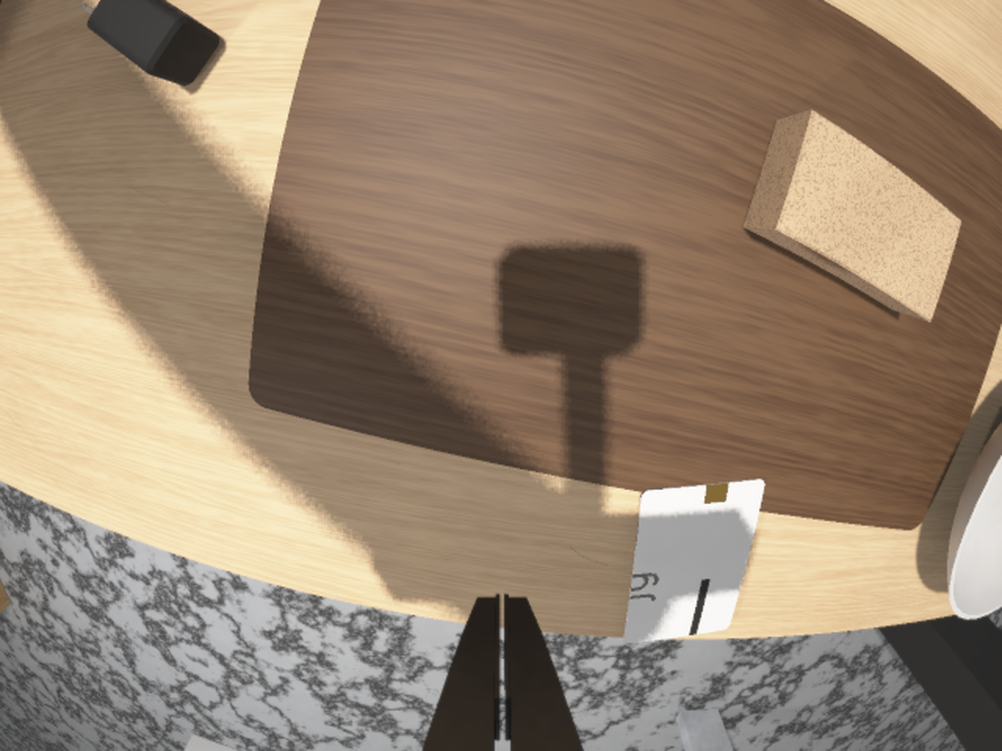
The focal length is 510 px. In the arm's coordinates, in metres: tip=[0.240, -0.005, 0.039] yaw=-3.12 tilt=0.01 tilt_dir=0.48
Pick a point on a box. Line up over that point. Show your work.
Box: at (854, 215)
Where the gripper would land: (502, 464)
Gap right in the picture: about 0.113 m
Gap up in the picture: about 0.097 m
Picture right, in the arm's axes = (cos(yaw), sin(yaw)) = (cos(-3.12), sin(-3.12)) = (-1.000, -0.022)
Picture up, in the arm's axes = (-sin(yaw), cos(yaw)) = (0.022, -1.000)
Move = gap right * picture right + gap up * picture up = 0.113 * (-1.000, -0.022) + 0.097 * (0.022, -1.000) = (-0.111, -0.099) m
New position = tip + move = (0.240, -0.005) + (-0.111, -0.099) = (0.129, -0.104) m
Length of the move = sqrt((-0.111)^2 + (-0.099)^2) = 0.149 m
Lined up already (within 0.02 m)? 0.149 >= 0.02, so no
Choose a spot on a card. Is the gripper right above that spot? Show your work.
Card: at (691, 559)
Where the gripper would land: (502, 464)
Gap right in the picture: about 0.080 m
Gap up in the picture: about -0.047 m
Picture right, in the arm's axes = (cos(yaw), sin(yaw)) = (cos(-3.12), sin(-3.12)) = (-1.000, -0.022)
Picture up, in the arm's axes = (-sin(yaw), cos(yaw)) = (0.022, -1.000)
Move = gap right * picture right + gap up * picture up = 0.080 * (-1.000, -0.022) + (-0.047) * (0.022, -1.000) = (-0.081, 0.045) m
New position = tip + move = (0.240, -0.005) + (-0.081, 0.045) = (0.159, 0.040) m
Length of the move = sqrt((-0.081)^2 + 0.045^2) = 0.093 m
Lined up (within 0.02 m)? 0.093 >= 0.02, so no
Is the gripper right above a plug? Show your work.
Plug: at (155, 36)
Where the gripper would land: (502, 464)
Gap right in the picture: about -0.113 m
Gap up in the picture: about 0.157 m
Picture right, in the arm's axes = (cos(yaw), sin(yaw)) = (cos(-3.12), sin(-3.12)) = (-1.000, -0.022)
Picture up, in the arm's axes = (-sin(yaw), cos(yaw)) = (0.022, -1.000)
Move = gap right * picture right + gap up * picture up = -0.113 * (-1.000, -0.022) + 0.157 * (0.022, -1.000) = (0.116, -0.155) m
New position = tip + move = (0.240, -0.005) + (0.116, -0.155) = (0.356, -0.160) m
Length of the move = sqrt(0.116^2 + (-0.155)^2) = 0.194 m
Lined up (within 0.02 m)? 0.194 >= 0.02, so no
